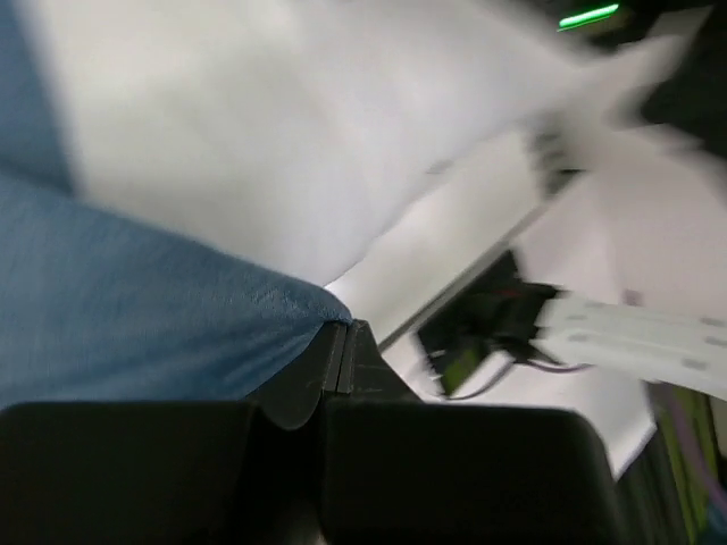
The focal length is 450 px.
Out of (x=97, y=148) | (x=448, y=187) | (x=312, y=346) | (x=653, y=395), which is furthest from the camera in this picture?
(x=653, y=395)

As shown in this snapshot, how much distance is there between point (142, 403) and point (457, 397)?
0.607 metres

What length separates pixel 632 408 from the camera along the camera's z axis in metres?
0.875

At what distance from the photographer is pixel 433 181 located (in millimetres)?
530

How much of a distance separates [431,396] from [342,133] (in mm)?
342

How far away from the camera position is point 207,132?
0.386 m

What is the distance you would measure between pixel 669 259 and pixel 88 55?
751 millimetres

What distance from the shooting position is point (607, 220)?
2.274ft

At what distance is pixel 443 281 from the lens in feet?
1.849

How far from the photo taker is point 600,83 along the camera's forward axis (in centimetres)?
56.7

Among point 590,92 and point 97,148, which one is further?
point 590,92

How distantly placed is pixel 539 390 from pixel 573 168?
0.348 metres

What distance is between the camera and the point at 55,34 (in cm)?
32.6

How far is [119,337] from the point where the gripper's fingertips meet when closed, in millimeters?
225

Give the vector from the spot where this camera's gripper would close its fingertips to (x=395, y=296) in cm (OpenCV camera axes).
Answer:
(4.4, 0.8, 37.8)

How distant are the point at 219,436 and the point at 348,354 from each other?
7.3 cm

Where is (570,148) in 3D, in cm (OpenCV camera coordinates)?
(30.7, -19.0, 65.7)

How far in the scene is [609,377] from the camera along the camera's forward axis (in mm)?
809

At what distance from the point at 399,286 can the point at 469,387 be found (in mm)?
195

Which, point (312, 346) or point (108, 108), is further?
point (108, 108)

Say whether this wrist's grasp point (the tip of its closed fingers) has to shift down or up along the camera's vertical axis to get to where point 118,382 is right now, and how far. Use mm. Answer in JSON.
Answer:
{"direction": "down", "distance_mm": 55}

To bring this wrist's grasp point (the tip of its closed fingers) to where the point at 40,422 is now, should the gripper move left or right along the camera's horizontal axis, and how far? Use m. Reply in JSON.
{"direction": "left", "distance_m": 0.018}

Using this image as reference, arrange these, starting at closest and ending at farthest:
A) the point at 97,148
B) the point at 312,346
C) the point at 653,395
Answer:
the point at 312,346, the point at 97,148, the point at 653,395

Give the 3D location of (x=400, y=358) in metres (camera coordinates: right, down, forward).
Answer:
(0.044, 0.099, 0.537)

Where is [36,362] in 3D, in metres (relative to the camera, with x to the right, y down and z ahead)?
(-0.218, 0.058, 0.293)

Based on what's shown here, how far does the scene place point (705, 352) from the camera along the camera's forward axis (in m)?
0.330

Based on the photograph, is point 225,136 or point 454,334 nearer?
point 225,136
